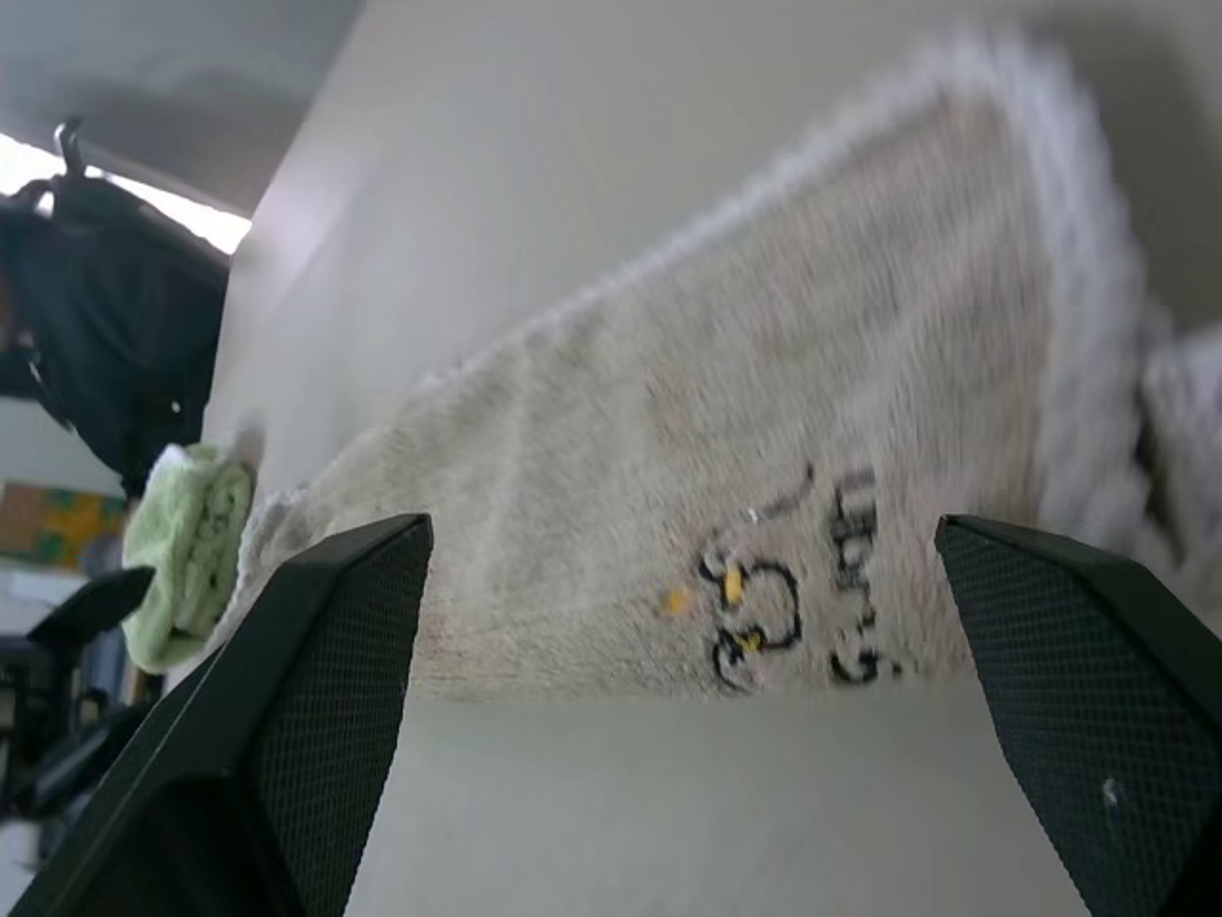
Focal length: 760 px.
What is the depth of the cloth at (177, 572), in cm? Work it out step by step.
Real size ≈ 16.7 cm
Opposite edges: (158, 671), (202, 446)
Size in pixels = √((202 − 158)² + (671 − 446)²) = 229 px
Depth = focal length × real size ÷ size in pixels = 760 × 16.7 ÷ 229 = 55.4 cm
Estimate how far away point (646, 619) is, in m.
0.158
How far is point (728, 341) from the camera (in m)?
0.154
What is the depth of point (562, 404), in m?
0.202
